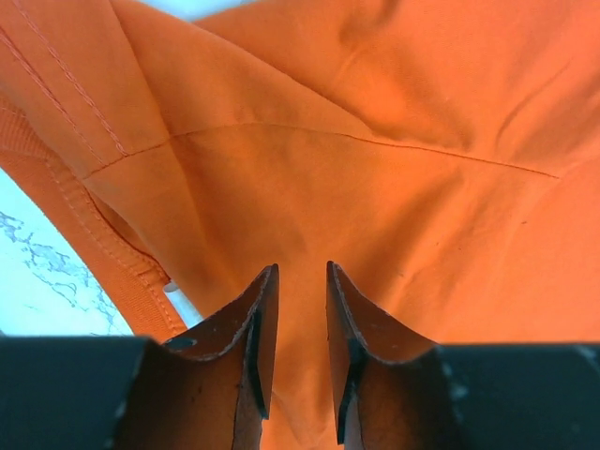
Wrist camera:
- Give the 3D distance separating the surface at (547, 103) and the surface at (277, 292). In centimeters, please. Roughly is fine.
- ~15 centimeters
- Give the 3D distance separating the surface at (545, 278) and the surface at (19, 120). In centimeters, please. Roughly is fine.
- ~26 centimeters
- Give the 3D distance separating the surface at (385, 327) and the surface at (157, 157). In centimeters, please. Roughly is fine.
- ~10 centimeters
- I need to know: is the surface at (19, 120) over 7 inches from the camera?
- no
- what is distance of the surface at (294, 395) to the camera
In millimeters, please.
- ~187 millimeters
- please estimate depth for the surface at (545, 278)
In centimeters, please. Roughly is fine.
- ~21 centimeters
